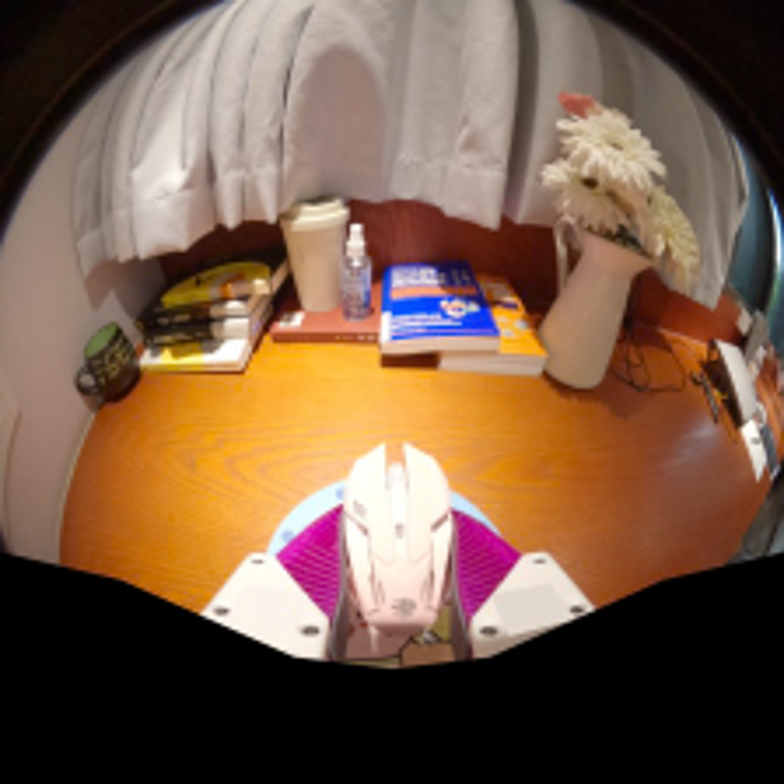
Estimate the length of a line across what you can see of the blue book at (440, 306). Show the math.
True size ≈ 14.3 cm
Edge pixels: (383, 306), (488, 306)
Apparent size = 488 - 383 = 105 px
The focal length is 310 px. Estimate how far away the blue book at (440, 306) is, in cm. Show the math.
Depth = focal length · true size / apparent size = 310 · 14.3 / 105 = 42.2 cm
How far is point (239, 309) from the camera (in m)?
0.363
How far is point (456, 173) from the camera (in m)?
0.273
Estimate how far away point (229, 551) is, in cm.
22.6
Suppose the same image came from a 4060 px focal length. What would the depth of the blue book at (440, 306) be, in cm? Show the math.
Depth = focal length · true size / apparent size = 4060 · 14.3 / 105 = 552.9 cm
